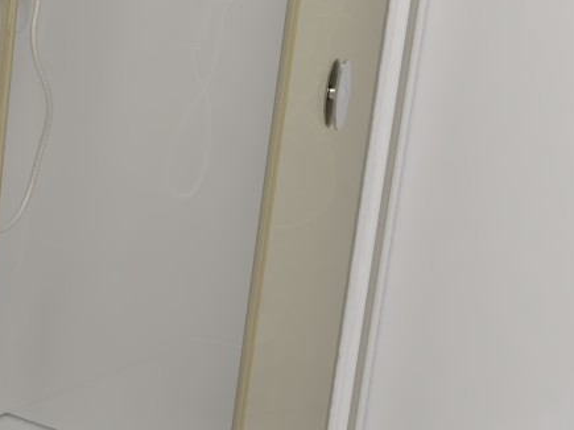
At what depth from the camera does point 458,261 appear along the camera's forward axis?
2.17 meters

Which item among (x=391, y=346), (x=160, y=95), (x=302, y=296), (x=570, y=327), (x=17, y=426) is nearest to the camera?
(x=302, y=296)

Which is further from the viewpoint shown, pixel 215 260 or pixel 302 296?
pixel 215 260

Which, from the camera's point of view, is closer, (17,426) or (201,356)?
(201,356)

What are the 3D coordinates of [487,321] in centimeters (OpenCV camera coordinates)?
(37, 20, 215)

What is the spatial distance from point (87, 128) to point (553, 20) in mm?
1012

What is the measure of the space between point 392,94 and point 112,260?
0.84 m

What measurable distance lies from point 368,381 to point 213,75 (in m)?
0.68

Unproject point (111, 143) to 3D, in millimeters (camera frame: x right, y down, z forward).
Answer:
(-370, -152, 2470)

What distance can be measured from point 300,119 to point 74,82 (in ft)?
2.91

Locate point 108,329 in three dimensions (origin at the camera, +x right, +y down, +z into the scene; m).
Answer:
(-0.38, 0.25, 2.53)

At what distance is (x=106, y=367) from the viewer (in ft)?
8.33

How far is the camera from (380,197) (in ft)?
6.48

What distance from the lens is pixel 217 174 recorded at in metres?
2.36

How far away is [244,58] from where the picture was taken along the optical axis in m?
2.31

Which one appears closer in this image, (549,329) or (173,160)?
(549,329)

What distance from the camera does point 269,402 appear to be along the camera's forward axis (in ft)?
6.09

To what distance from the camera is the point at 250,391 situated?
182 centimetres

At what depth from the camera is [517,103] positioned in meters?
2.08

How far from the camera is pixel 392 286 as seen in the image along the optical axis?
2.23 metres

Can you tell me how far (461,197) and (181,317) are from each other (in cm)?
66

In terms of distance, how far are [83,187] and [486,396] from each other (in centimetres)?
96

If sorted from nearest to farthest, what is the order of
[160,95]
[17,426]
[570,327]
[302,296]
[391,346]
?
[302,296] → [570,327] → [391,346] → [160,95] → [17,426]
